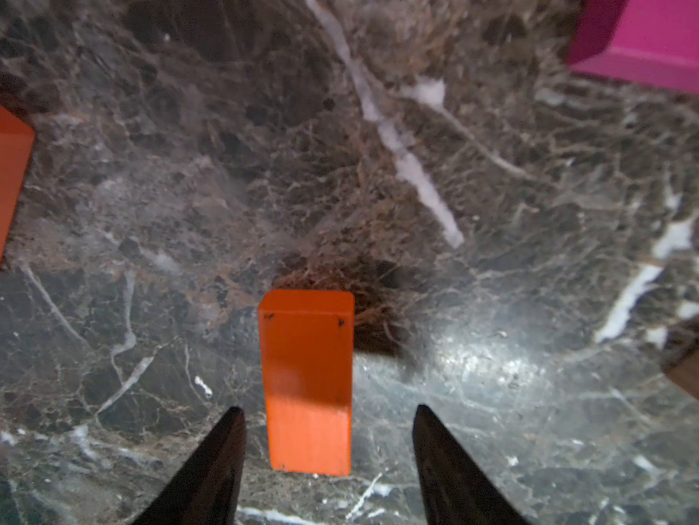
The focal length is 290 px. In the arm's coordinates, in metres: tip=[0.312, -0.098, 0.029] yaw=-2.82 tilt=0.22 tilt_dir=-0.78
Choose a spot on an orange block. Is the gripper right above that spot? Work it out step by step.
Orange block: at (305, 320)
Going straight down, the gripper lands at: (325, 420)
Error right in the image ≈ -0.006 m
Error up in the image ≈ 0.033 m
Image right, in the arm's axes = (cos(yaw), sin(yaw)) = (cos(-2.82), sin(-2.82)) = (-0.949, -0.316)
Image up, in the arm's axes = (-sin(yaw), cos(yaw)) = (0.316, -0.949)
Move = error right · image right + error up · image up = -0.006 · (-0.949, -0.316) + 0.033 · (0.316, -0.949) = (0.016, -0.029) m
Goal = tip + move = (0.312, -0.098) + (0.016, -0.029) = (0.328, -0.127) m
Length of the move = √(0.016² + (-0.029)²) = 0.033 m
Lined up (within 0.02 m)? 0.033 ≥ 0.02, so no
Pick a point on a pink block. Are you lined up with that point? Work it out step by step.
Pink block: at (619, 37)
Going straight down, the gripper lands at: (325, 420)
Error right in the image ≈ 0.062 m
Error up in the image ≈ 0.097 m
Image right, in the arm's axes = (cos(yaw), sin(yaw)) = (cos(-2.82), sin(-2.82)) = (-0.949, -0.316)
Image up, in the arm's axes = (-sin(yaw), cos(yaw)) = (0.316, -0.949)
Move = error right · image right + error up · image up = 0.062 · (-0.949, -0.316) + 0.097 · (0.316, -0.949) = (-0.028, -0.112) m
Goal = tip + move = (0.312, -0.098) + (-0.028, -0.112) = (0.284, -0.210) m
Length of the move = √((-0.028)² + (-0.112)²) = 0.115 m
Lined up (within 0.02 m)? 0.115 ≥ 0.02, so no
